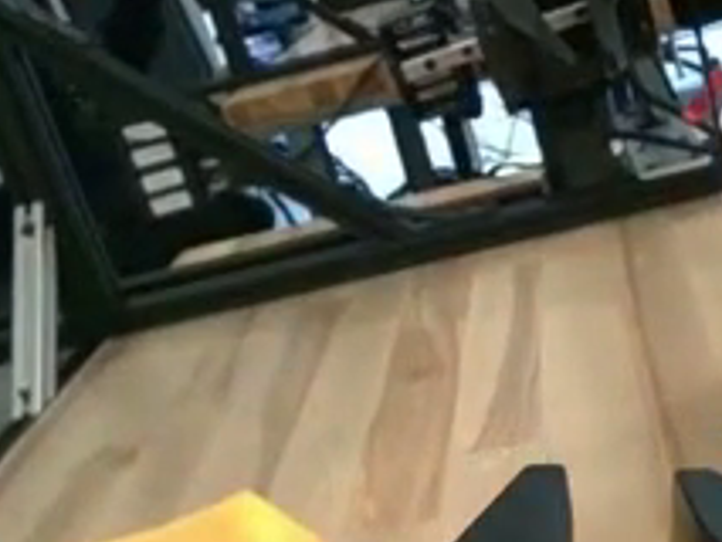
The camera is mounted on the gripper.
The z-distance from the camera to point (455, 442) is 51.4 centimetres.
The vector from point (455, 442) to point (293, 316) has a length of 26.3 centimetres.
From the viewpoint of this photo, point (293, 316) is 75.7 centimetres away.
Taking depth into account, point (611, 350) and point (615, 350) are 0.2 centimetres apart.
Relative to the camera, point (615, 350) sits at a depth of 55.0 centimetres.
